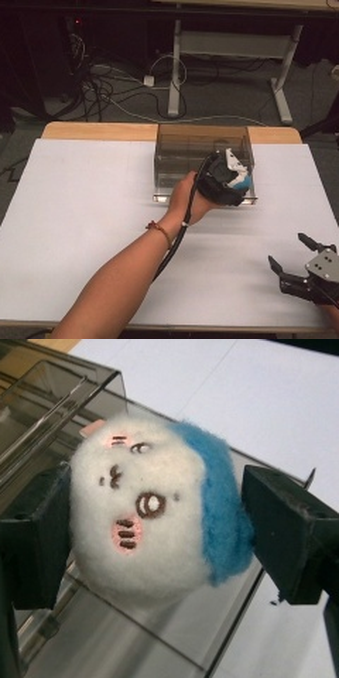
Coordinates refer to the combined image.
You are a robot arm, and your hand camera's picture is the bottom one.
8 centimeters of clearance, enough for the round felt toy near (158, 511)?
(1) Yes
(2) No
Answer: 1
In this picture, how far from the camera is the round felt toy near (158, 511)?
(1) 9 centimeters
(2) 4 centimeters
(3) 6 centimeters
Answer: 1
